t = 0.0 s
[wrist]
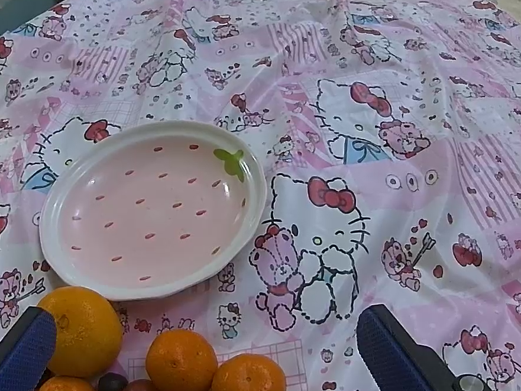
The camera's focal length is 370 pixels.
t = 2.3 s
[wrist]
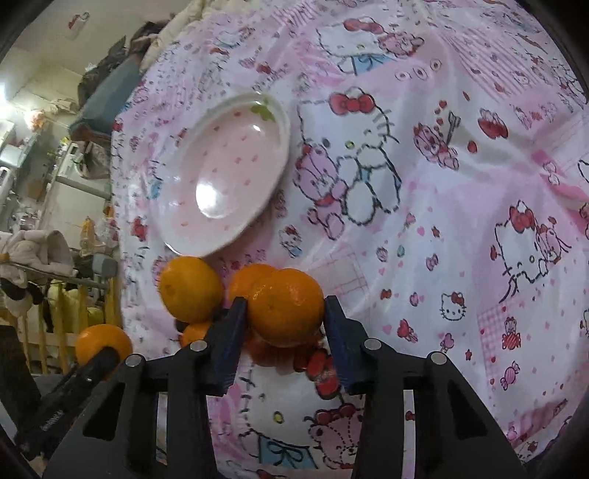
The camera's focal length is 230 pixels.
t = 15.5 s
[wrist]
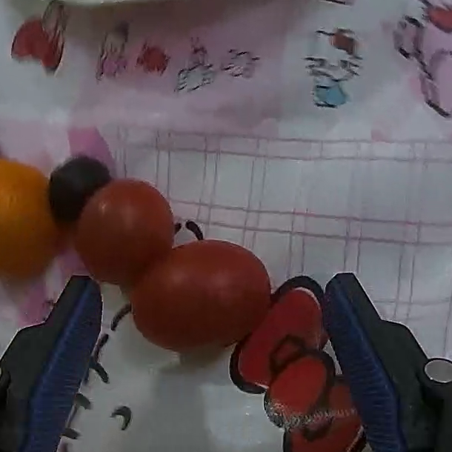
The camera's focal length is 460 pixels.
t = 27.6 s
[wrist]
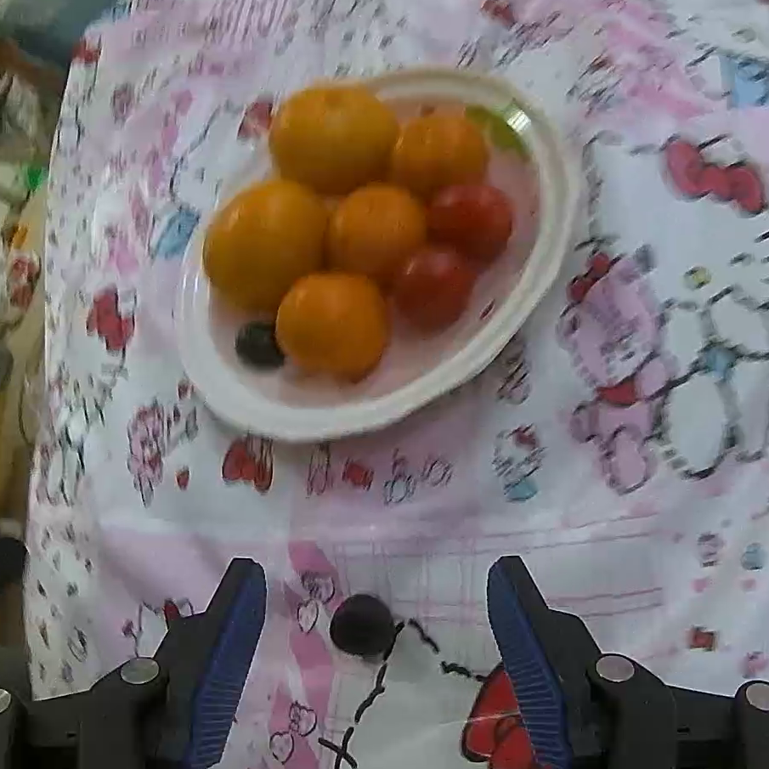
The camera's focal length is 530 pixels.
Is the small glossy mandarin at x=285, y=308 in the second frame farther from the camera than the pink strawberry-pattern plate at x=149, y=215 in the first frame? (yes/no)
No

